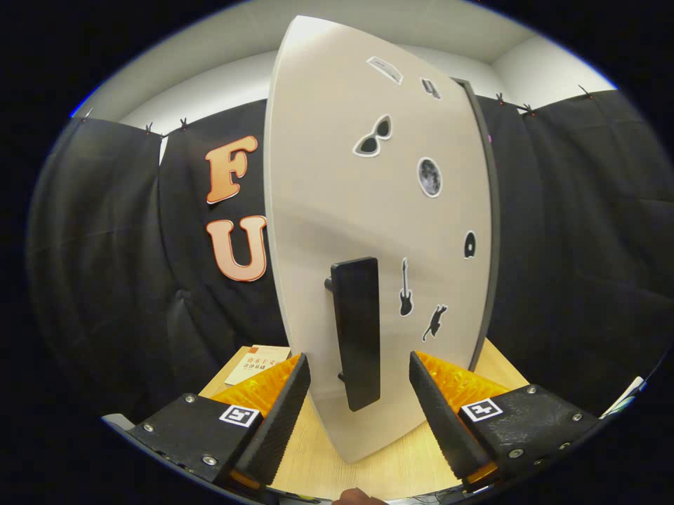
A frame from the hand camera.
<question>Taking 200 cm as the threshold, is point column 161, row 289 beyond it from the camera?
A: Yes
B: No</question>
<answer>B</answer>
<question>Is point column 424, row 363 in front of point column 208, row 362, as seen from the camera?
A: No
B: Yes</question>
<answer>B</answer>
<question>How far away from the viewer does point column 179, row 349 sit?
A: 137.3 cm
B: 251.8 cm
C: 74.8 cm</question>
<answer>C</answer>
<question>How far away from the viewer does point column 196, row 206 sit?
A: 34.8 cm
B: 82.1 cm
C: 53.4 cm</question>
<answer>B</answer>
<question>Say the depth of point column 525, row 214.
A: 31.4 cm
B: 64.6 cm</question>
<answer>B</answer>
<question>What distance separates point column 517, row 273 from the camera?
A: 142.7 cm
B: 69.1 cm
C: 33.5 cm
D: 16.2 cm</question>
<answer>B</answer>
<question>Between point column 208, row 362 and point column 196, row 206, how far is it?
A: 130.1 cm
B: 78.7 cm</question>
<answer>B</answer>
